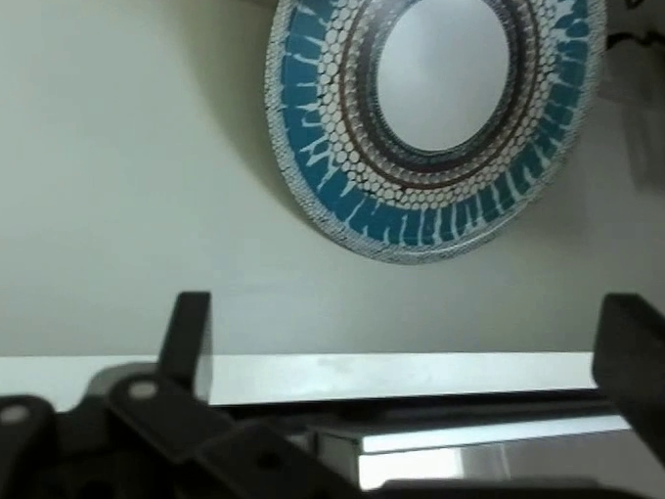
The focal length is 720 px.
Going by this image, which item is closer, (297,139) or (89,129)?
(89,129)

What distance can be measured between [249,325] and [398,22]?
13.23 inches

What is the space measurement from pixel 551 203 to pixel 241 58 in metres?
0.467

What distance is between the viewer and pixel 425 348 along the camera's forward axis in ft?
2.678

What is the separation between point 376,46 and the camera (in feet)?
2.355

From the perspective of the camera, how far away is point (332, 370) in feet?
0.968

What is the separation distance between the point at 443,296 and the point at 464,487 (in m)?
0.750

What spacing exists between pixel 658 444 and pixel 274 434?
0.082m

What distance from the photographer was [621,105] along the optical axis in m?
1.071

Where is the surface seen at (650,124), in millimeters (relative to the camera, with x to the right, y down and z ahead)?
(466, -185, 1104)

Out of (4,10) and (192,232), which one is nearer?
(4,10)

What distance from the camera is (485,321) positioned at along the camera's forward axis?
34.40 inches

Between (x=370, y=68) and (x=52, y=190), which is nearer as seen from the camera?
(x=52, y=190)

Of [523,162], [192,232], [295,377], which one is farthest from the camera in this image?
[523,162]

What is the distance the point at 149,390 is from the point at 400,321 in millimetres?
699

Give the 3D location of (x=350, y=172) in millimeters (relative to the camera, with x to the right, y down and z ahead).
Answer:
(18, -80, 746)

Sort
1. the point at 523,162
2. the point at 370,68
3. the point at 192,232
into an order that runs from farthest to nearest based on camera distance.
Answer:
the point at 523,162 > the point at 370,68 > the point at 192,232

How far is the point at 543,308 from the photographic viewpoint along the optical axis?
3.052 ft

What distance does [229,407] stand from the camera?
0.272 meters

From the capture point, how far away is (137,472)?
112 mm

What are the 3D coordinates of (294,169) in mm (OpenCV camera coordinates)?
(-38, -79, 707)

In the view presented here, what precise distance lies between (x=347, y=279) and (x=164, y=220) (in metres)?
0.213

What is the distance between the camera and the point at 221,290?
2.230ft
